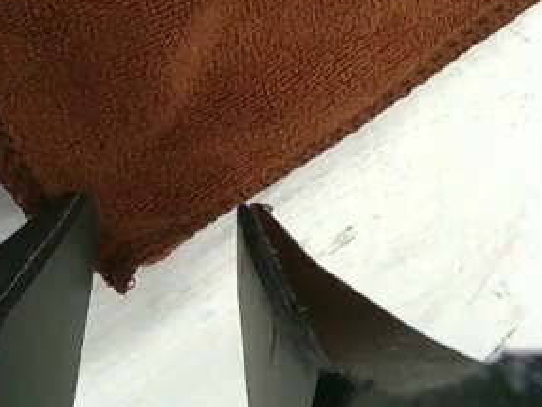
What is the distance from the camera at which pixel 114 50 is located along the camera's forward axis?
0.450 feet

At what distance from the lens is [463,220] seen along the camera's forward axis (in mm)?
228

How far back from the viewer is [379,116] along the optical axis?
186 mm

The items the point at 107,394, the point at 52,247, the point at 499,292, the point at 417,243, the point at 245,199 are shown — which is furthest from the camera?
the point at 499,292

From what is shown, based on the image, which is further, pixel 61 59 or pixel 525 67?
pixel 525 67

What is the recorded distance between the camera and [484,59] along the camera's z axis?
192 mm

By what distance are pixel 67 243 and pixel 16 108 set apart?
30mm

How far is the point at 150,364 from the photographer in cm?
19.9

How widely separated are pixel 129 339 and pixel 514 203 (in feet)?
0.404

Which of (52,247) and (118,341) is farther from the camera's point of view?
(118,341)

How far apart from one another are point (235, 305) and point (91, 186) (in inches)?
2.49

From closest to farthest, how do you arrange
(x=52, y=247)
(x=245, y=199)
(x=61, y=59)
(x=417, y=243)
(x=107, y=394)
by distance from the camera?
(x=52, y=247) → (x=61, y=59) → (x=245, y=199) → (x=107, y=394) → (x=417, y=243)

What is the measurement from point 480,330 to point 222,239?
0.406ft

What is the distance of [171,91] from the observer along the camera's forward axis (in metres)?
0.148

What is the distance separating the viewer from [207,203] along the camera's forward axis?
170 mm

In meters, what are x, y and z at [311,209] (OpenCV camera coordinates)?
(0.010, 0.001, 0.194)

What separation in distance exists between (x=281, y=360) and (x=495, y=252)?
0.173m

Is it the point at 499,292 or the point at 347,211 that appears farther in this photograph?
the point at 499,292

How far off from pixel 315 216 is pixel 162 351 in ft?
0.175

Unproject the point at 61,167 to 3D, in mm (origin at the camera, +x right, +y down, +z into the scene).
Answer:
(-42, -7, 147)

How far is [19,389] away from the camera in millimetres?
95

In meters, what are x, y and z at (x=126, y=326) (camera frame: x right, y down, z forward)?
(-0.036, 0.031, 0.186)

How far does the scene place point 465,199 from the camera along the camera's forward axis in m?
0.222
